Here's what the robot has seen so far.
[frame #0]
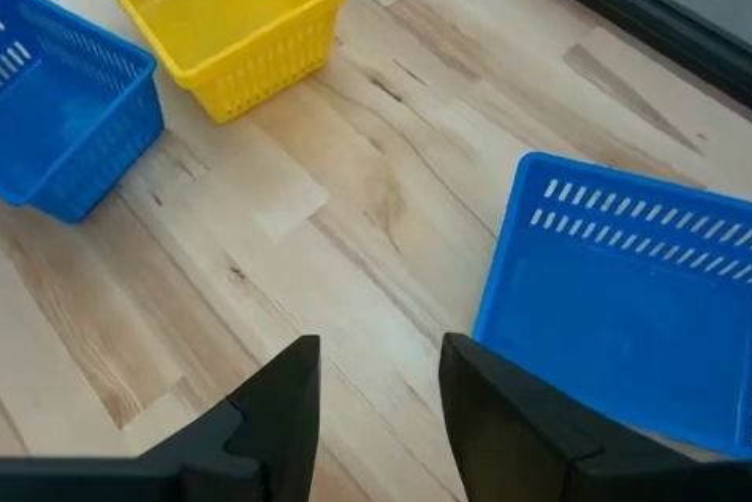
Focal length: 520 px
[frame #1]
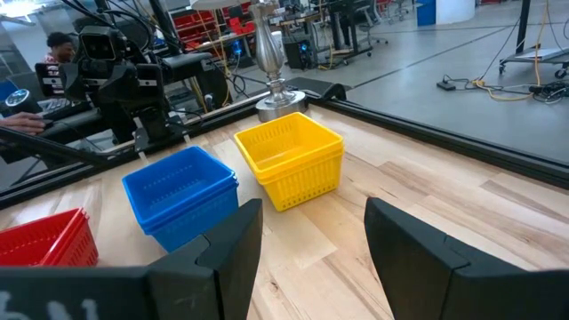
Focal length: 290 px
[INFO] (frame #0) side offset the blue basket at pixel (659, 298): right by 16 centimeters
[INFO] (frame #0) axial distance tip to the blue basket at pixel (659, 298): 15 centimeters
